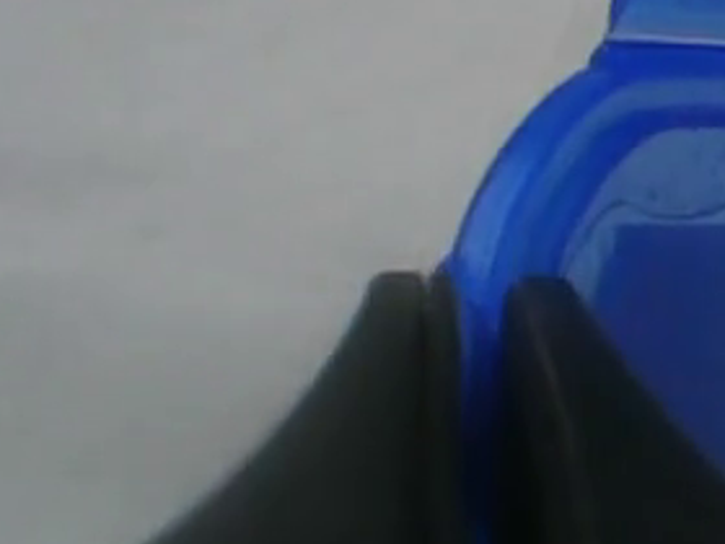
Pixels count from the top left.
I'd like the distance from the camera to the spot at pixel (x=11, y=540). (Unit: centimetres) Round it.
52cm.
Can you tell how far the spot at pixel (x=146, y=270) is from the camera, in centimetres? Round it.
55cm.
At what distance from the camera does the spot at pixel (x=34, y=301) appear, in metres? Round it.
0.54m.
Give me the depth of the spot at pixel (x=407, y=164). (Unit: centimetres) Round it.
58cm.
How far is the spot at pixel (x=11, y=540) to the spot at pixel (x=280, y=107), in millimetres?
202mm.
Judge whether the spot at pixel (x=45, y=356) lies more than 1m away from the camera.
No.
